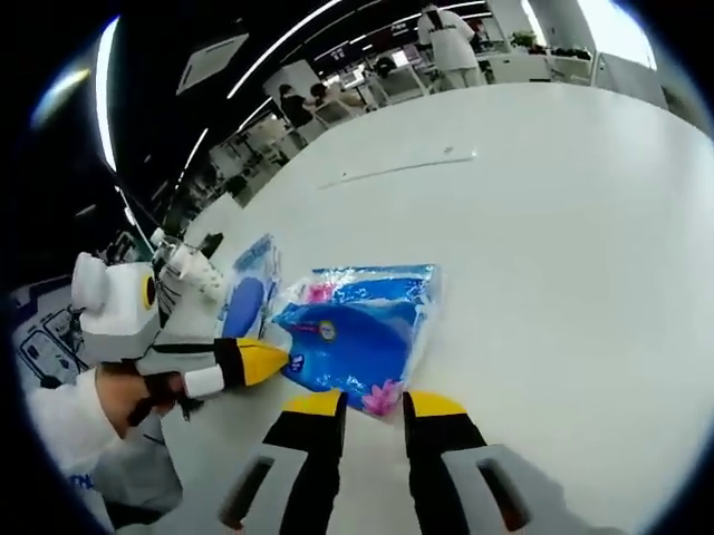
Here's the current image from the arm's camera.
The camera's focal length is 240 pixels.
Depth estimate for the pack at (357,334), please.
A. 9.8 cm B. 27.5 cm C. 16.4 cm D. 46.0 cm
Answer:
C
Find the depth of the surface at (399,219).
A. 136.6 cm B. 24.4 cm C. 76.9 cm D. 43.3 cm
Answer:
B
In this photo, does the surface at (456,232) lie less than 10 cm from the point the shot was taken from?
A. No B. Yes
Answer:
A
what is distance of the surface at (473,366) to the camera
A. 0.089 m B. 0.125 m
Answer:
B
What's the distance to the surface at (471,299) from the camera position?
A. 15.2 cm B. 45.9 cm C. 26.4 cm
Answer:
A
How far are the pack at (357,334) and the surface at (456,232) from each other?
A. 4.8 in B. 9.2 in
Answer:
A
